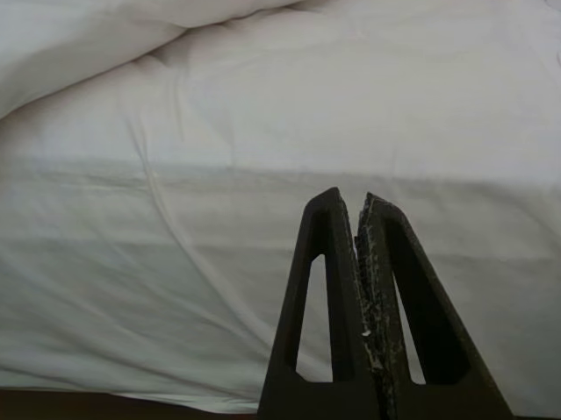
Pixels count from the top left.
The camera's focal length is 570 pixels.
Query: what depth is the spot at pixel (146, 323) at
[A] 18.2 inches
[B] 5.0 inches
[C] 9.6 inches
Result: [A]
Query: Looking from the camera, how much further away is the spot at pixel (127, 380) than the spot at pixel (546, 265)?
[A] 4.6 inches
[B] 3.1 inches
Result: [A]
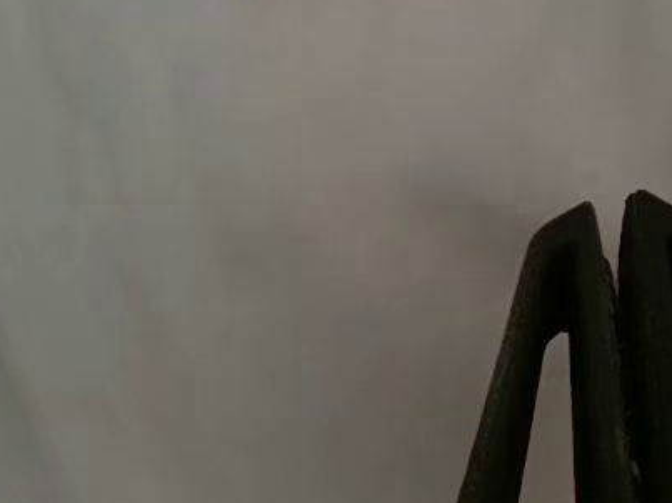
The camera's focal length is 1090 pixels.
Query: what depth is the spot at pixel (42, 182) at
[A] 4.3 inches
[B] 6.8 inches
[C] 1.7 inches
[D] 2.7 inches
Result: [B]
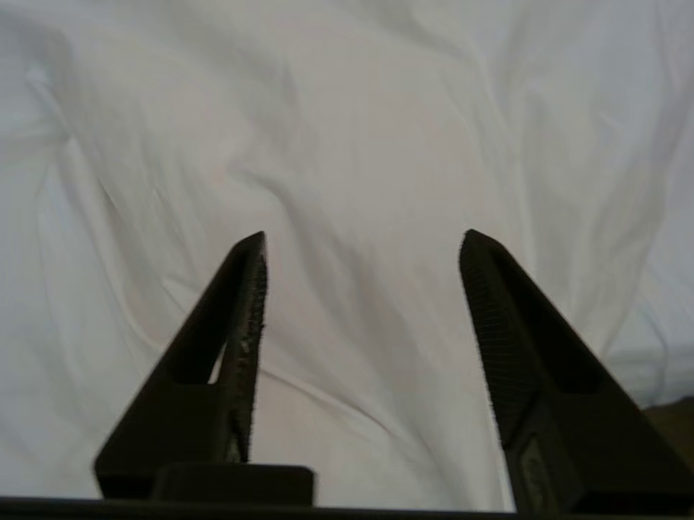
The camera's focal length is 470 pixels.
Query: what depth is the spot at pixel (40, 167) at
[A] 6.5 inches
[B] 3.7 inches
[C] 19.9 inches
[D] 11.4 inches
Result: [D]
